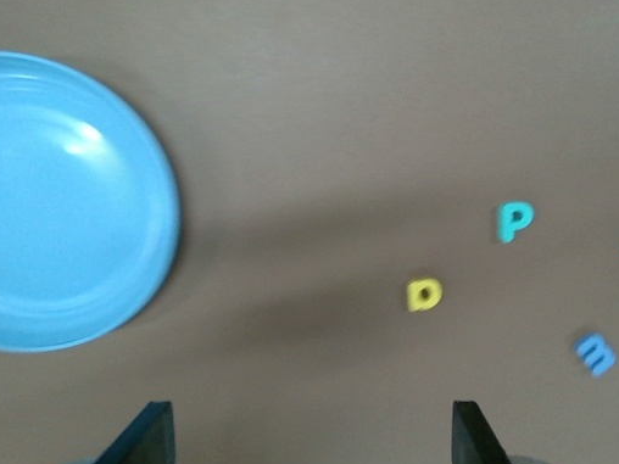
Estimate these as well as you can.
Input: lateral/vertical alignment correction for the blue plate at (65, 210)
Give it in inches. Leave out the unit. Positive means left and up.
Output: [+7.3, +2.5]
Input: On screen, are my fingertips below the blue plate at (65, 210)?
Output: yes
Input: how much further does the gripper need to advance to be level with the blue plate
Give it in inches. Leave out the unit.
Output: 6.7
